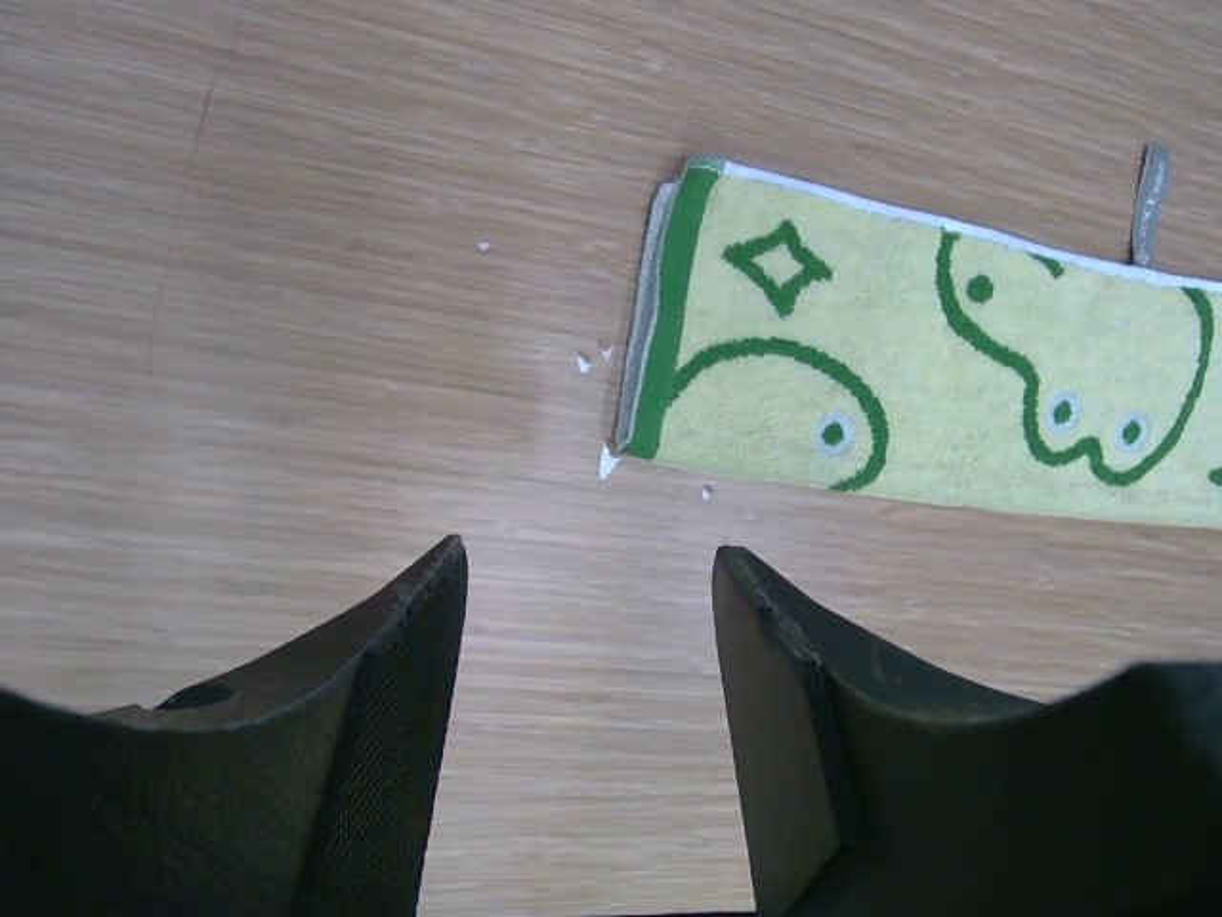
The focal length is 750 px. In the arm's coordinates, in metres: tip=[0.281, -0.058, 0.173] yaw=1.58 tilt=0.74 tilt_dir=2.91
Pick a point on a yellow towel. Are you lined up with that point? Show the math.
Yellow towel: pixel (842, 342)
Where the gripper would land, going straight down: (512, 445)
Gap right in the picture ≈ 0.141 m
Gap up in the picture ≈ 0.042 m
Picture right, in the arm's axes = (cos(yaw), sin(yaw)) = (cos(1.58), sin(1.58)) = (-0.009, 1.000)
Picture up, in the arm's axes = (-sin(yaw), cos(yaw)) = (-1.000, -0.009)
Move = gap right × picture right + gap up × picture up = 0.141 × (-0.009, 1.000) + 0.042 × (-1.000, -0.009) = (-0.043, 0.141) m
Target = tip + move = (0.281, -0.058) + (-0.043, 0.141) = (0.238, 0.083) m
Distance to move = √((-0.043)² + 0.141²) = 0.147 m
Lined up (within 0.02 m)? 0.147 ≥ 0.02, so no
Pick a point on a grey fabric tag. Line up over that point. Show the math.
Grey fabric tag: pixel (1156, 172)
Where the gripper would land, going straight down: (512, 445)
Gap right in the picture ≈ 0.303 m
Gap up in the picture ≈ 0.122 m
Picture right, in the arm's axes = (cos(yaw), sin(yaw)) = (cos(1.58), sin(1.58)) = (-0.009, 1.000)
Picture up, in the arm's axes = (-sin(yaw), cos(yaw)) = (-1.000, -0.009)
Move = gap right × picture right + gap up × picture up = 0.303 × (-0.009, 1.000) + 0.122 × (-1.000, -0.009) = (-0.125, 0.302) m
Target = tip + move = (0.281, -0.058) + (-0.125, 0.302) = (0.156, 0.244) m
Distance to move = √((-0.125)² + 0.302²) = 0.327 m
Lined up before moving (within 0.02 m)? 0.327 ≥ 0.02, so no
